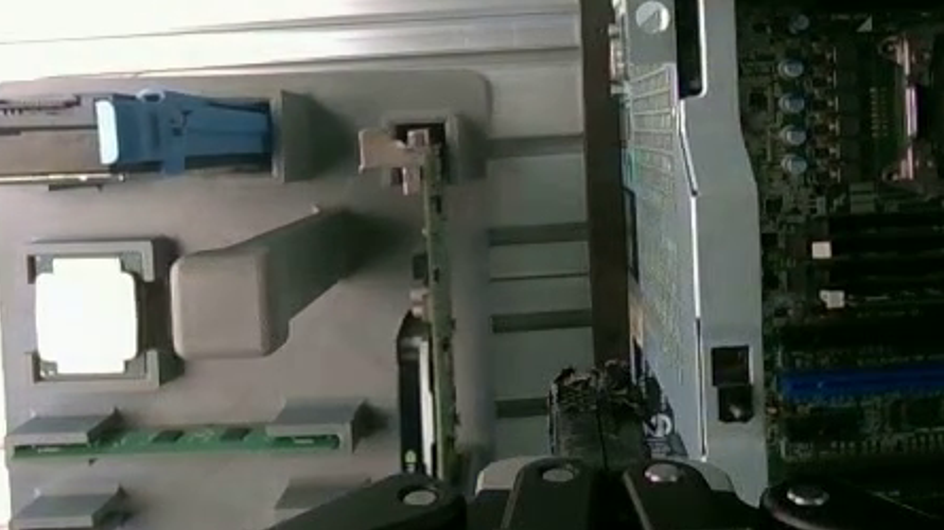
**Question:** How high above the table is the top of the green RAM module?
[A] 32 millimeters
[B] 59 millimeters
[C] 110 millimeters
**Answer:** [A]

